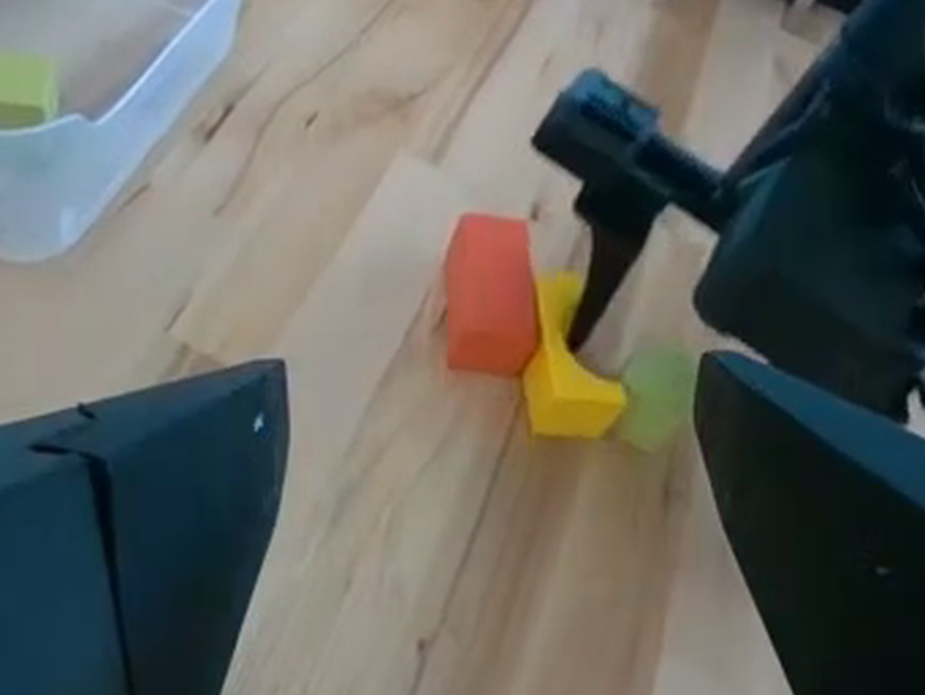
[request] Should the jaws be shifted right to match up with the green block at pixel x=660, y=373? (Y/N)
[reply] Y
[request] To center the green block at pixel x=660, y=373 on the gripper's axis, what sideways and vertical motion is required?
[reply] 0.097 m right, 0.129 m down
